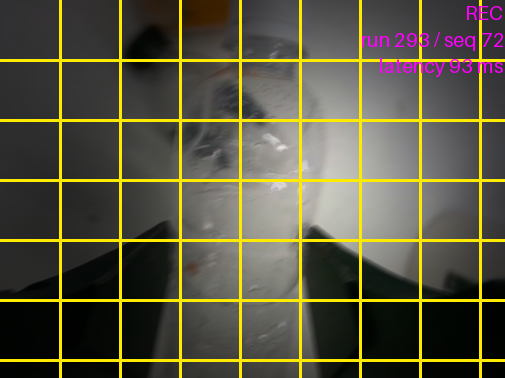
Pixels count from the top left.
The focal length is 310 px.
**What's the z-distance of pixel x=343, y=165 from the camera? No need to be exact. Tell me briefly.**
The depth of pixel x=343, y=165 is 34 cm.

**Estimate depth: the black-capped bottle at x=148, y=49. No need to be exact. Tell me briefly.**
The z-distance from the camera to the black-capped bottle at x=148, y=49 is 20 cm.

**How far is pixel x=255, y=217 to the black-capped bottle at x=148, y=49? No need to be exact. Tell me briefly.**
The segment joining pixel x=255, y=217 and the black-capped bottle at x=148, y=49 has a length of 15 cm.

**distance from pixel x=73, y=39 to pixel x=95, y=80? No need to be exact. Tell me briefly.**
Between pixel x=73, y=39 and pixel x=95, y=80, the distance is 3 cm.

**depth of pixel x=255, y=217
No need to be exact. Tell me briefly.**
The z-distance from the camera to pixel x=255, y=217 is 12 cm.

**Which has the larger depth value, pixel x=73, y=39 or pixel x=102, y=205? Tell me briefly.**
Of pixel x=73, y=39 and pixel x=102, y=205, the one with the larger depth is pixel x=102, y=205.

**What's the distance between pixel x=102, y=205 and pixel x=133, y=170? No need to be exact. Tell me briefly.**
The actual distance between pixel x=102, y=205 and pixel x=133, y=170 is close to 4 cm.

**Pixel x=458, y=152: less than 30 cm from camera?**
No

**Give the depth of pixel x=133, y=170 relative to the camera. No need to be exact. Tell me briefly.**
In this image, the depth of pixel x=133, y=170 is roughly 24 cm.

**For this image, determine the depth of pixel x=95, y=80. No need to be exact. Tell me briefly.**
Looking through the camera, pixel x=95, y=80 is about 21 cm away.

